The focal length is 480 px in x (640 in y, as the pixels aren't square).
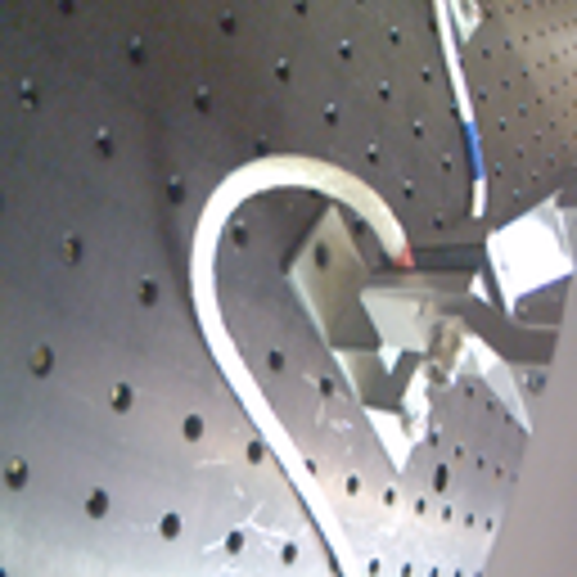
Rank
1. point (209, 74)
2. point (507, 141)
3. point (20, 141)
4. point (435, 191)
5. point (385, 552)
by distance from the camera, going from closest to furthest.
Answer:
point (20, 141) → point (209, 74) → point (385, 552) → point (435, 191) → point (507, 141)

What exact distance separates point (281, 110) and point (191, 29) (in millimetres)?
39

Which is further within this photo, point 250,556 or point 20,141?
point 250,556

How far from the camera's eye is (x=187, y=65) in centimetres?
14.5

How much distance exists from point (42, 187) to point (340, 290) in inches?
4.20

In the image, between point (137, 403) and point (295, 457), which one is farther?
point (295, 457)

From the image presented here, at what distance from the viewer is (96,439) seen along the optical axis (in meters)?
0.127

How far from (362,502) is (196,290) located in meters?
0.100

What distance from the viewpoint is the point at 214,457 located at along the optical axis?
0.149 m

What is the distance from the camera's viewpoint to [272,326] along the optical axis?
0.536 feet

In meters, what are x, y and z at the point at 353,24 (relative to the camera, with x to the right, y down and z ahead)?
(0.029, -0.085, 0.191)

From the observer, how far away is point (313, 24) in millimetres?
177

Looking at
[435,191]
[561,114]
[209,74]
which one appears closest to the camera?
[209,74]

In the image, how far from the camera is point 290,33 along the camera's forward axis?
0.170 m

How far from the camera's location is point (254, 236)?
16.0cm

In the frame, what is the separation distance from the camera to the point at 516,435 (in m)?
0.270

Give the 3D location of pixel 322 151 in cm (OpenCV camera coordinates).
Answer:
(1.4, -4.0, 17.8)

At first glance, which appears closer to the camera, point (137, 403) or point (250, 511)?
point (137, 403)

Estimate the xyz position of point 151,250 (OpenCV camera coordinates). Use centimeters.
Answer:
(-4.0, -0.9, 13.8)

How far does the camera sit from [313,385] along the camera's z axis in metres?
0.173

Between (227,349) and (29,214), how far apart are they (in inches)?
2.62

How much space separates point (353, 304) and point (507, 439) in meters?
0.151

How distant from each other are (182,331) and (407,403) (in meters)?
0.079
